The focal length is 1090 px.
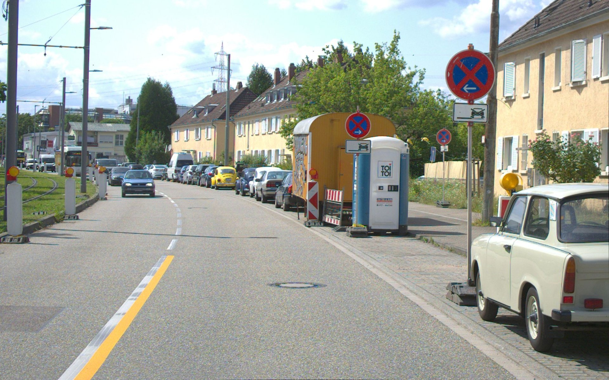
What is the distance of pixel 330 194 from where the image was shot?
29.6m

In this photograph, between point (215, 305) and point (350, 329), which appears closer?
point (350, 329)

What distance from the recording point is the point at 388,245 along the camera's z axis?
2235 cm

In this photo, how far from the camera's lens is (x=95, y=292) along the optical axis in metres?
13.5

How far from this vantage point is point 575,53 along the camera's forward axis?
36.8 m

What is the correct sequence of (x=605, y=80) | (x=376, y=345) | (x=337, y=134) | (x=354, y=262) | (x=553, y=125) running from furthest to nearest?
(x=553, y=125), (x=605, y=80), (x=337, y=134), (x=354, y=262), (x=376, y=345)

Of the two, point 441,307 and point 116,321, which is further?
point 441,307

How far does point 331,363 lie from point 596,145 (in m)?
24.2

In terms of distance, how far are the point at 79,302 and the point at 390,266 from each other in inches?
249

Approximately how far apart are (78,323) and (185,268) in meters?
6.07

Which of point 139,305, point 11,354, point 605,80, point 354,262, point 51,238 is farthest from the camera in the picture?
point 605,80

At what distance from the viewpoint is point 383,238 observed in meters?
24.4

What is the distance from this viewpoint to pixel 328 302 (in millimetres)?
12916

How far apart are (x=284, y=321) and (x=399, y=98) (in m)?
67.0

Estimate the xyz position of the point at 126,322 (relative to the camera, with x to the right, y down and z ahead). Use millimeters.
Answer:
(-1764, 1355, 10876)

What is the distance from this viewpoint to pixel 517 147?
43.8 m

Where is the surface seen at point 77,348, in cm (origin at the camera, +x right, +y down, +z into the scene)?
(-193, 138, 934)

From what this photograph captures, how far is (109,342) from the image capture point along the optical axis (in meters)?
9.66

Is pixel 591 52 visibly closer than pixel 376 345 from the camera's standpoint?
No

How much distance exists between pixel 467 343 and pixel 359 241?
13.4 metres

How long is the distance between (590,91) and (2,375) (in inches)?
1176

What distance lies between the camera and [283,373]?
26.8 ft

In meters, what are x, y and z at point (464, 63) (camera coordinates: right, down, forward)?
(1.87, -1.41, 12.56)
